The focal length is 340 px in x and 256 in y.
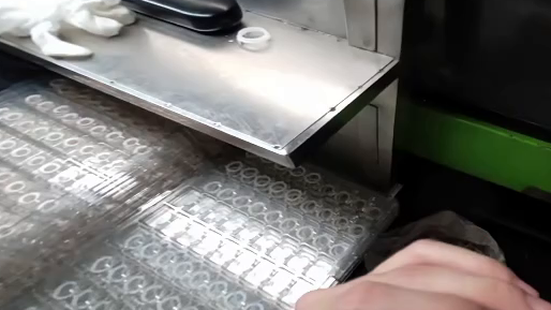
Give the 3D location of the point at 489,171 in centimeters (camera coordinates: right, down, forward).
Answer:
(38.4, 4.4, 54.3)

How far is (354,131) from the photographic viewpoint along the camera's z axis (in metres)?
0.44

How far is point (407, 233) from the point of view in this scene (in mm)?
844

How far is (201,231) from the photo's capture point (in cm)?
60.4

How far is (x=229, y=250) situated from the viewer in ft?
1.87

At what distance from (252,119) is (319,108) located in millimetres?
47

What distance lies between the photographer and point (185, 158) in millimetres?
690

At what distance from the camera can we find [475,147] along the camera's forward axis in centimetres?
51.2

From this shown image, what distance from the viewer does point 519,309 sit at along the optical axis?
8.0 centimetres

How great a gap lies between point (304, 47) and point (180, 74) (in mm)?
104

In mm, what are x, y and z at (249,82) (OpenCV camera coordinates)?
(-18, -76, 294)

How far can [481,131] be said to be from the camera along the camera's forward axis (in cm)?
46.8

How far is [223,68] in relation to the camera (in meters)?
0.31

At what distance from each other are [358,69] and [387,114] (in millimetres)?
103

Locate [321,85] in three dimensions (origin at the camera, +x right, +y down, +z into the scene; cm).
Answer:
(3.4, -7.3, 27.4)
